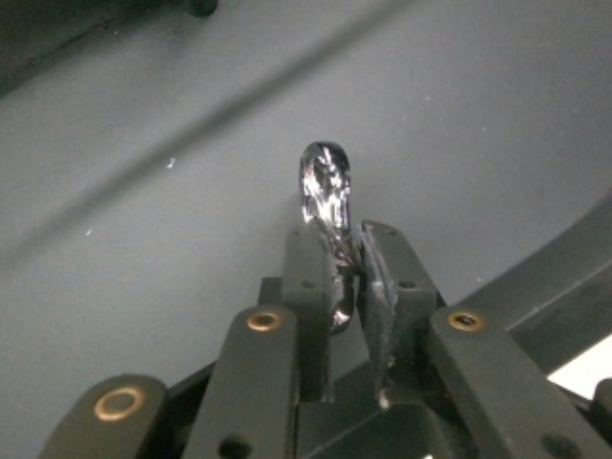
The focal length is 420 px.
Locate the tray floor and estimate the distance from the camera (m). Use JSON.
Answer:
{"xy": [134, 173], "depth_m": 0.128}

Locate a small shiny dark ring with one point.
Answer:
[324, 192]

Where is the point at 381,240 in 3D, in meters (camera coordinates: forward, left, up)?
(0.094, -0.017, -0.002)

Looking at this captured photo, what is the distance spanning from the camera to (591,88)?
5.44 inches

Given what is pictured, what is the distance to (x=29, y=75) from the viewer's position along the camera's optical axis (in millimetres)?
127

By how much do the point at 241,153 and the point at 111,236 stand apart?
48 millimetres

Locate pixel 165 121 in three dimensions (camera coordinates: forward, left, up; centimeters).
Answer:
(12.9, 4.4, 3.4)

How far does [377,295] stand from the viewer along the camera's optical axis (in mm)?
87

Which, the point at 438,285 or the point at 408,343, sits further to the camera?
the point at 438,285

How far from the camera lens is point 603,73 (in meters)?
0.139

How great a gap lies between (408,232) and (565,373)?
0.222ft

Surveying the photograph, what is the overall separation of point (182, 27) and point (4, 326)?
4.25 inches

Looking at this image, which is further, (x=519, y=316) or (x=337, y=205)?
(x=519, y=316)

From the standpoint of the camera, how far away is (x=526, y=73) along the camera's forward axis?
13.7cm

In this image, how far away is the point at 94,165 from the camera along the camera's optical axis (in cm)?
12.7

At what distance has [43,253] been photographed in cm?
12.6

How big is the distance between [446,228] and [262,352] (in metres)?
0.088

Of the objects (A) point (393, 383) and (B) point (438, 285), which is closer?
(A) point (393, 383)

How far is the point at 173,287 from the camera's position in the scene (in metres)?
0.128
